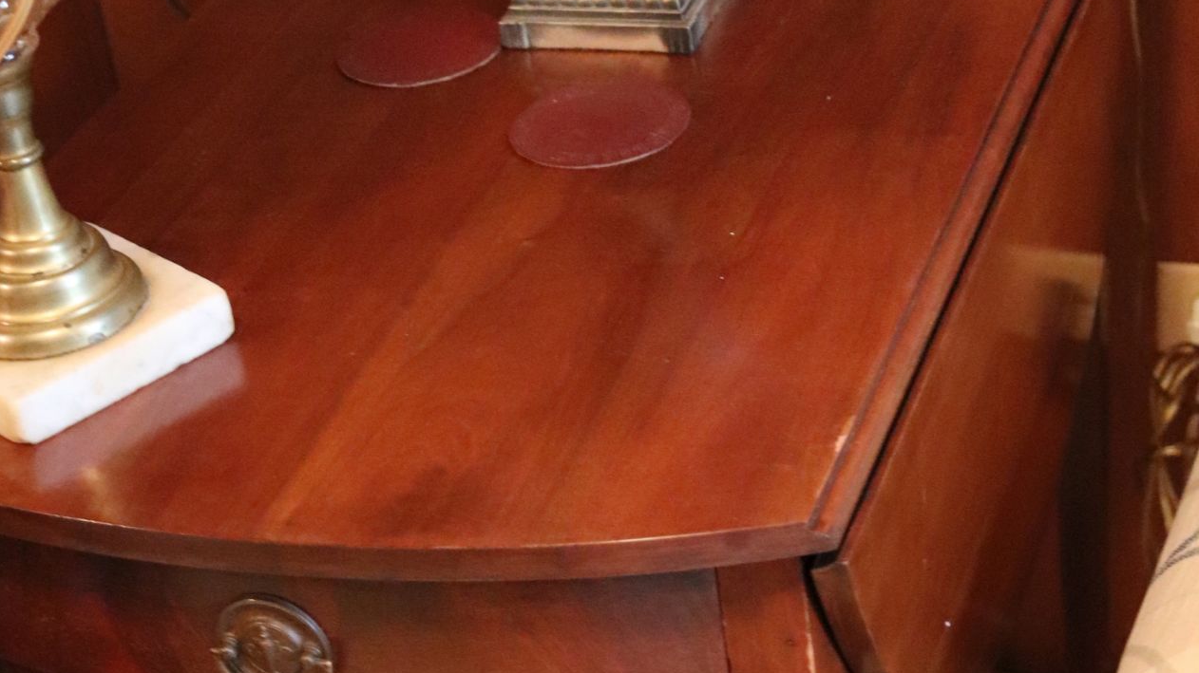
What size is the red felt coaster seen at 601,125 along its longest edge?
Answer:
0.10 metres
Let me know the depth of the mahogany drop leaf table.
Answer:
1.40 metres
